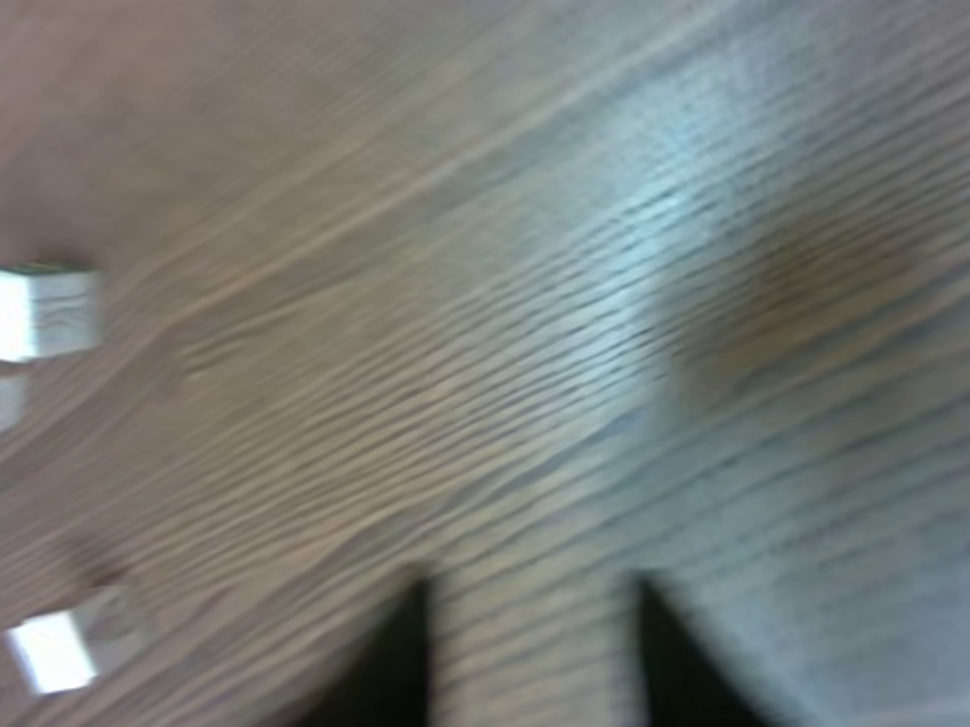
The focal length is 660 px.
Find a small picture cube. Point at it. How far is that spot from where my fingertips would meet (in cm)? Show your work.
Where the fingertips would meet: pixel (548, 601), depth ~ 9.5 cm
Small picture cube: pixel (23, 312), depth ~ 22.9 cm
Forward = object depth - fingertip depth = 22.9 - 9.5 = 13.4 cm
Right of the fingertips ~ -18.6 cm
Down from the fingertips ~ -5.2 cm
Straight-line distance = sqrt(forward**2 + right**2 + down**2) = sqrt(13.4**2 + (-18.6)**2 + (-5.2)**2) = 23.5 cm
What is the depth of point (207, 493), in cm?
26.2
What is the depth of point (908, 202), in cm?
16.9
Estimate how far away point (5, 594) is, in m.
0.314
